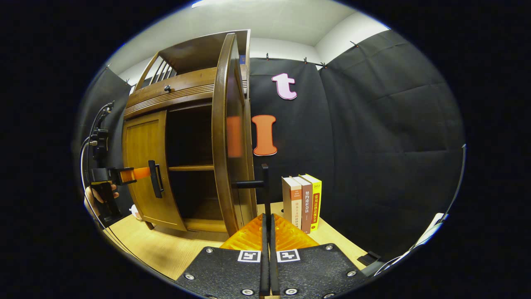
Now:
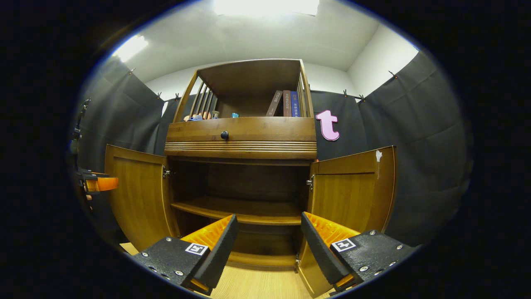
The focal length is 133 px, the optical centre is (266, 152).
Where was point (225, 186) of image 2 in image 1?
[183, 150]
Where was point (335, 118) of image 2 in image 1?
[292, 80]
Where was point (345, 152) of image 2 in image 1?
[303, 109]
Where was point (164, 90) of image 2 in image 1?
[133, 76]
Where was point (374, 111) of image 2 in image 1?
[334, 75]
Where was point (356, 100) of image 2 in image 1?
[318, 67]
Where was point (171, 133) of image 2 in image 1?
[130, 101]
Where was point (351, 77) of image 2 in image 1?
[318, 50]
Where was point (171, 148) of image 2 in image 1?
[129, 112]
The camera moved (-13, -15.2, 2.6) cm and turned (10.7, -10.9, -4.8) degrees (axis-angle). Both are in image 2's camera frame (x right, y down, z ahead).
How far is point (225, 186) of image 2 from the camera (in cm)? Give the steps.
In image 1: (183, 150)
Lens distortion: too large to triangulate
Depth by eye ≈ 80.1 cm
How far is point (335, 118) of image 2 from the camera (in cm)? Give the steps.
In image 1: (292, 80)
Lens distortion: too large to triangulate
Depth by eye ≈ 101.4 cm
